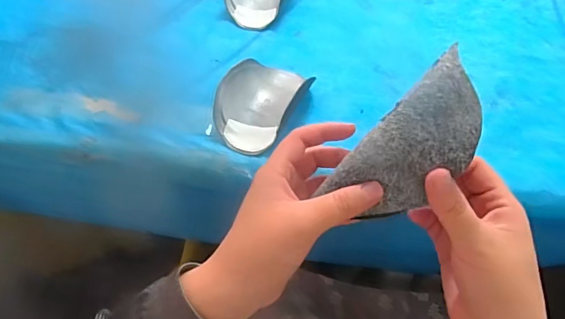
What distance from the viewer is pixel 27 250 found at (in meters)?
1.034

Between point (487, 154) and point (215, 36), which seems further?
point (215, 36)

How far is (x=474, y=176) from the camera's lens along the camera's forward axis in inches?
12.63

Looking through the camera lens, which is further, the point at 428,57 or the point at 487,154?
the point at 428,57

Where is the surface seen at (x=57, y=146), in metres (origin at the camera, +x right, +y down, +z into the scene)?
(-0.284, -0.017, 0.554)

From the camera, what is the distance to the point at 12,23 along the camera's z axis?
0.733 metres

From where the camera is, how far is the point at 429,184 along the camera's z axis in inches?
11.08

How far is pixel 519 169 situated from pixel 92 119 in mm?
512

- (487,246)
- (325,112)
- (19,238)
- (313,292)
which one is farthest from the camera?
(19,238)

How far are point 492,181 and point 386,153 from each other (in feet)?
0.274

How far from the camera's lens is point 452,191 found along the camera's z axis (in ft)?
0.918

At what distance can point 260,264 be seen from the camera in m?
0.294

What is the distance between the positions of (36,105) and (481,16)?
0.638m

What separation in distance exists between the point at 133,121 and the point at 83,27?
0.258 m

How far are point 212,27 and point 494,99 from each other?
1.368ft

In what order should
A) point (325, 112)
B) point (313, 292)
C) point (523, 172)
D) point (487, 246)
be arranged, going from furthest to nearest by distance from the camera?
point (313, 292) > point (325, 112) > point (523, 172) > point (487, 246)

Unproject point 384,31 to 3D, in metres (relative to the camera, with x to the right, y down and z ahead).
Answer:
(0.149, -0.188, 0.645)

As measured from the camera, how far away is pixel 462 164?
277mm

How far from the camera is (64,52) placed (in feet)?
2.239

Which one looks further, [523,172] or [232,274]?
[523,172]

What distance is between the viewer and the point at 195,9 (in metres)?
0.726

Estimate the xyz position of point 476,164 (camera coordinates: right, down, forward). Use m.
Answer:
(0.139, 0.003, 0.321)

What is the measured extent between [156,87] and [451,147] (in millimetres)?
460
